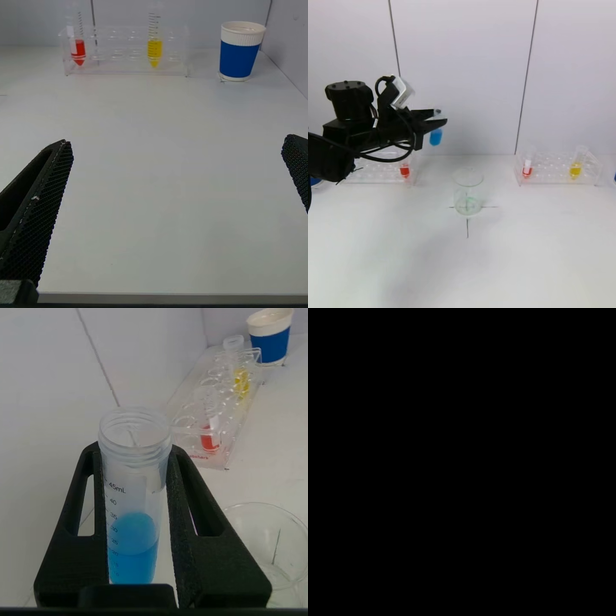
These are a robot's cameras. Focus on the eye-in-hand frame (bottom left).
Which has the lower depth value, the surface at (252, 334) or the surface at (28, 513)?
The surface at (28, 513), by the look of it.
The surface at (44, 437) and the surface at (159, 323): how much farther off is the second one (cm)?
Just about 15.8 cm.
How far away from the viewer does the surface at (59, 500) sit (cm)?
Looks like 39.3 cm.
Tell me if the surface at (46, 496) is nearer to the camera than 20 cm.
no
Give me the depth of the surface at (118, 339). Use cm.
42.3 cm.
How far apart, point to point, are the surface at (118, 339) and the surface at (59, 500) (cm)?
My estimate is 26.4 cm.
The surface at (44, 437) to the surface at (159, 323), how far (cm)?
I'd say 31.0 cm.
